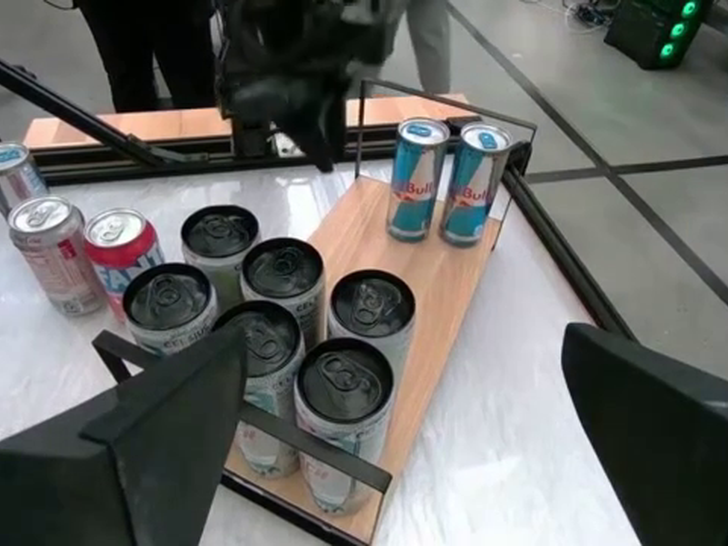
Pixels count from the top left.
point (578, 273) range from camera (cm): 61.4
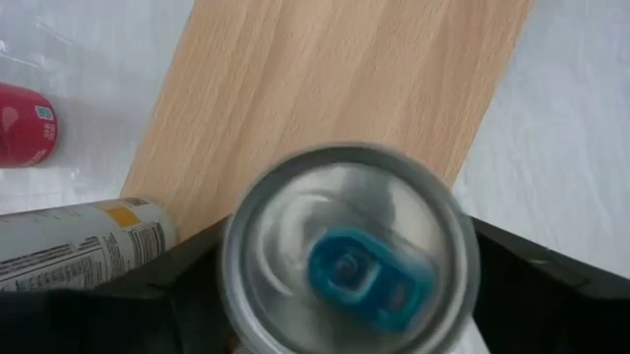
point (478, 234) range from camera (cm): 8.5
